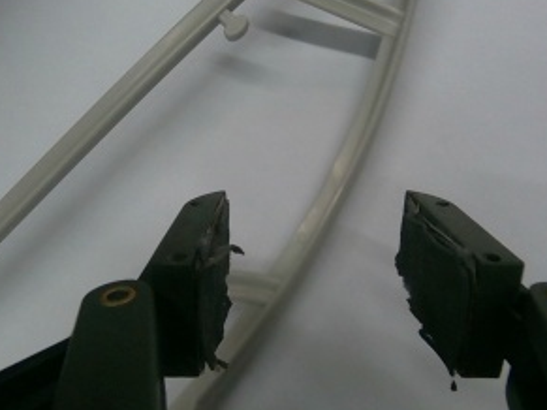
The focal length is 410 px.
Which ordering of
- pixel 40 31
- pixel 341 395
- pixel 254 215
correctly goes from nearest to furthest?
pixel 341 395
pixel 254 215
pixel 40 31

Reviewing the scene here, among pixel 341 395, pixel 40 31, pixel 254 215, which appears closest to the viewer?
pixel 341 395

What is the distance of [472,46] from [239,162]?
9.7cm

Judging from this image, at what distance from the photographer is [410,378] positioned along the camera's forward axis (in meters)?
0.127

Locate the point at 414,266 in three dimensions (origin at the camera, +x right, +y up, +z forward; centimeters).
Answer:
(3.0, -1.3, 8.7)

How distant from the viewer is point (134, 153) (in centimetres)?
16.8

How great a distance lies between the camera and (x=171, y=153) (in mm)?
165

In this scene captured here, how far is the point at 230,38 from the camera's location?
0.558 feet

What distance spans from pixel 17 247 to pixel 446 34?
190mm

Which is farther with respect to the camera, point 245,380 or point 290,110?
point 290,110

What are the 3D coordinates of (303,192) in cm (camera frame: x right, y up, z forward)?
(1.1, 0.4, 14.9)

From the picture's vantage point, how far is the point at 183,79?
6.76 inches

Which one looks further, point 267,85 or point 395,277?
point 267,85

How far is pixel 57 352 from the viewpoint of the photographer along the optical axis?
0.202 feet

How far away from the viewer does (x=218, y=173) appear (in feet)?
0.518

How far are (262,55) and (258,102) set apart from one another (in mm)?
21

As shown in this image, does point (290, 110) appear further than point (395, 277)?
Yes

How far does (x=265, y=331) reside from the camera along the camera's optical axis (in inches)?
5.47

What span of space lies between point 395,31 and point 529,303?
12.5 cm

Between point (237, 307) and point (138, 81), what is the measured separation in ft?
0.346

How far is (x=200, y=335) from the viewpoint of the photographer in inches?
2.75

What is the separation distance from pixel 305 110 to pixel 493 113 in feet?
0.220

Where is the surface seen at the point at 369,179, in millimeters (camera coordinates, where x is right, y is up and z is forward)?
(34, 9, 145)
